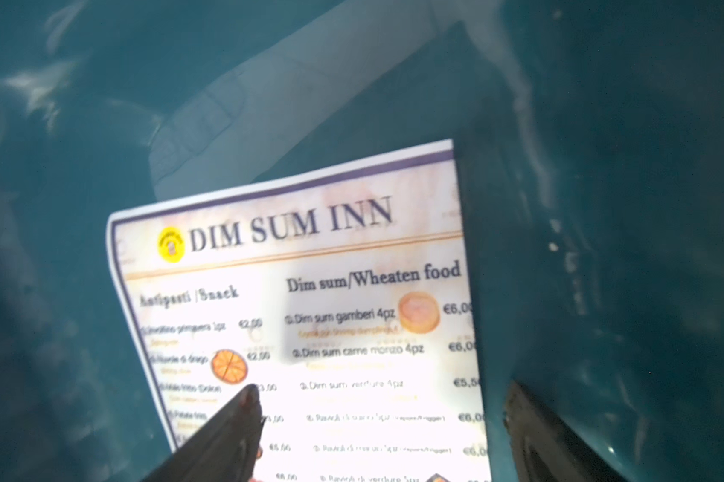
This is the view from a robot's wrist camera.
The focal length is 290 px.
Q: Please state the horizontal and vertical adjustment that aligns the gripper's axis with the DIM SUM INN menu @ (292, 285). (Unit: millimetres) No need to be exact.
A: Left by 32 millimeters and up by 29 millimeters.
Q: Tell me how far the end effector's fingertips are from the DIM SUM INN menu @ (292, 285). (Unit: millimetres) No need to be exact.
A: About 48 millimeters.
